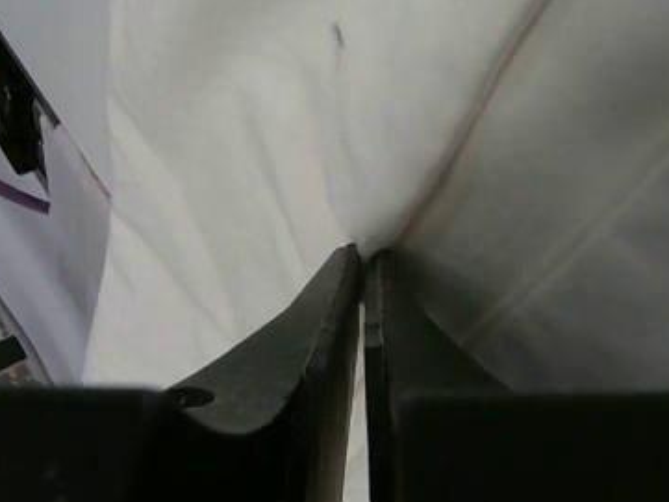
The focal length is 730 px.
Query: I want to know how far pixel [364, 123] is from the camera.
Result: ~131 millimetres
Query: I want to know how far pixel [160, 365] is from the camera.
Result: ~286 millimetres
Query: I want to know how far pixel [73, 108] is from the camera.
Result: ~285 millimetres
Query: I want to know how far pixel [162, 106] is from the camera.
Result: ~194 millimetres
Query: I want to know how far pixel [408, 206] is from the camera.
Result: ~131 millimetres
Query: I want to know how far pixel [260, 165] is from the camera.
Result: ~169 millimetres
